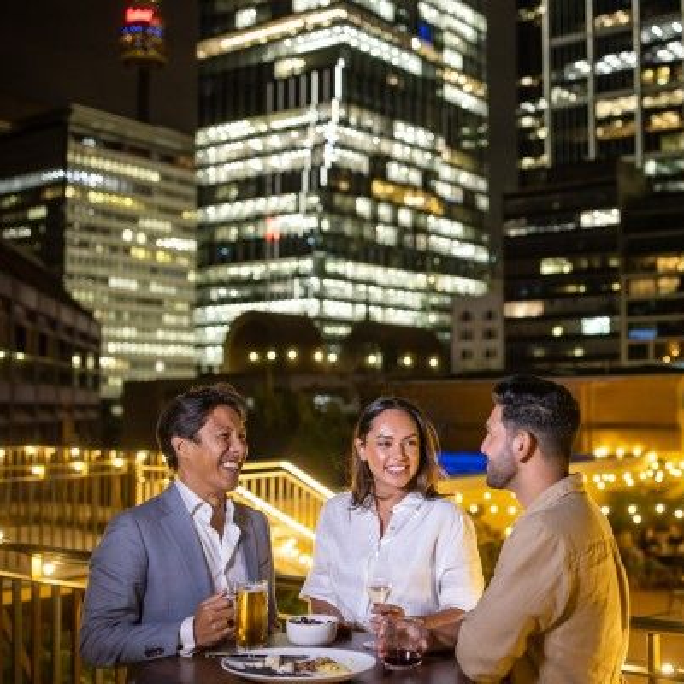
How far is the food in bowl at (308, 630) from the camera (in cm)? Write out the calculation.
Opposite edges: (285, 630), (338, 630)
Real size ≈ 14.8 cm
Size in pixels = 338 − 285 = 53 px
Focal length ≈ 1010 px
Depth = focal length × real size / size in pixels = 1010 × 14.8 / 53 = 282.0 cm
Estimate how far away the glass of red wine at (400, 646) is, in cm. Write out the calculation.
Opposite edges: (403, 617), (403, 669)
Real size ≈ 13.4 cm
Size in pixels = 669 − 617 = 52 px
Depth = focal length × real size / size in pixels = 1010 × 13.4 / 52 = 260.3 cm
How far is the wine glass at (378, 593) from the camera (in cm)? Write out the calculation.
Opposite edges: (377, 550), (377, 647)
Real size ≈ 31.2 cm
Size in pixels = 647 − 550 = 97 px
Depth = focal length × real size / size in pixels = 1010 × 31.2 / 97 = 324.9 cm
